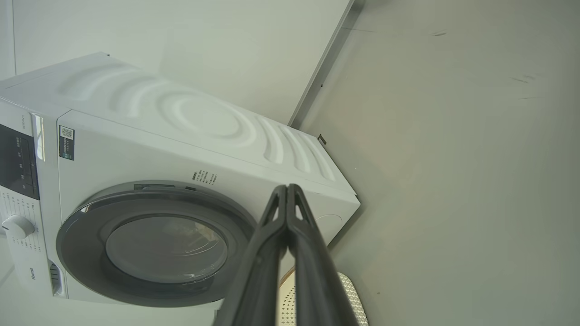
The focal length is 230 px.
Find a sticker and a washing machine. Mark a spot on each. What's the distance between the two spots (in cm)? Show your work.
Sticker: pixel (65, 131), depth ≈ 36.3 cm
Washing machine: pixel (146, 166), depth ≈ 42.4 cm
Gap in the image plane ≈ 12.0 cm
Depth gap = 42.4 − 36.3 = 6.1 cm
Straight-line distance = √(gap in the image plane² + depth gap²) = √(12.0² + 6.1²) = 13.5 cm
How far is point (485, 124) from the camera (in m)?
0.429
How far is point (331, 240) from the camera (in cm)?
67.0
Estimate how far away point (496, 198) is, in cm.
37.6
